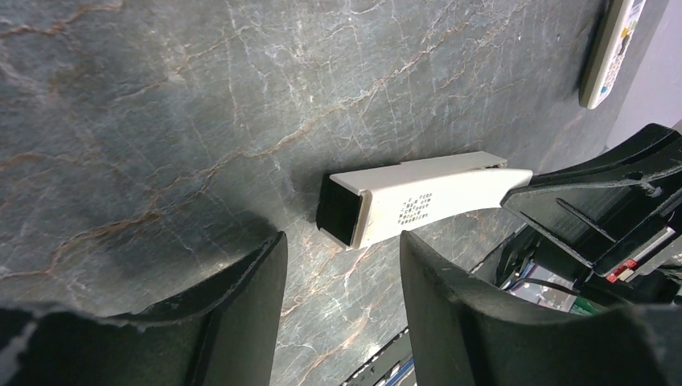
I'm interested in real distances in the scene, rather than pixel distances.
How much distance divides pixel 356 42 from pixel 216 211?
84mm

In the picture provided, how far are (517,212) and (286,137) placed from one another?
0.178 m

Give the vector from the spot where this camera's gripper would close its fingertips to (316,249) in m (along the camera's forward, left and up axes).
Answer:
(0.023, 0.013, -0.009)

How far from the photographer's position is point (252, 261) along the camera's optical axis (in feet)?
0.344

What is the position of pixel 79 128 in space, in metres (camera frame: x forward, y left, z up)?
(0.087, 0.068, 0.017)

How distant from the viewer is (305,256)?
16.8 centimetres

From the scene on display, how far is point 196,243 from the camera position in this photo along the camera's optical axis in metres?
0.124

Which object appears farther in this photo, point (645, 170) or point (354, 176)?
point (645, 170)

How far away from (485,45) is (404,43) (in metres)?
0.074

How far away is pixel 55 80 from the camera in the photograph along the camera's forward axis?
0.264ft

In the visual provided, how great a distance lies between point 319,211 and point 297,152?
3.4 centimetres

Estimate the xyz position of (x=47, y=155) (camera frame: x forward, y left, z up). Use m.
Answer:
(0.085, 0.074, 0.009)

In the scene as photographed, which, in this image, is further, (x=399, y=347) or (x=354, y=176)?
(x=399, y=347)

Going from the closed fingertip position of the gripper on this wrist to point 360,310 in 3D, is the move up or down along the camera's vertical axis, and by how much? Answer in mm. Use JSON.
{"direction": "down", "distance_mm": 59}

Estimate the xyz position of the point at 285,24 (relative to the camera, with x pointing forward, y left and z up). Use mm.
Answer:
(113, 20, 55)

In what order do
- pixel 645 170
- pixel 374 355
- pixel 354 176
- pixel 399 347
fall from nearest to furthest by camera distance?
pixel 354 176 < pixel 645 170 < pixel 374 355 < pixel 399 347

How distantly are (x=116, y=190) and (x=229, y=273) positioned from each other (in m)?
0.041

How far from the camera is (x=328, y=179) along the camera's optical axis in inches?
6.03

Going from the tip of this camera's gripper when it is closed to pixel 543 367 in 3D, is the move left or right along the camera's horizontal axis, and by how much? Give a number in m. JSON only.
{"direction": "right", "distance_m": 0.029}

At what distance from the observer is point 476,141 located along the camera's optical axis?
245mm

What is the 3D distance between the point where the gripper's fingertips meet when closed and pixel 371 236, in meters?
0.014

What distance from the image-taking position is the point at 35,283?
0.310 feet

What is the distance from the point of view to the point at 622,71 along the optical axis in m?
0.472

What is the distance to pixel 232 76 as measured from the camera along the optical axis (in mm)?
108

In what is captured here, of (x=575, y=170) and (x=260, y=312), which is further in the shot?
(x=575, y=170)

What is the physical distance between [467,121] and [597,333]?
0.204 meters

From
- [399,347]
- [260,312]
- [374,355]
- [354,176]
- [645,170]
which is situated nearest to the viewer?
[260,312]
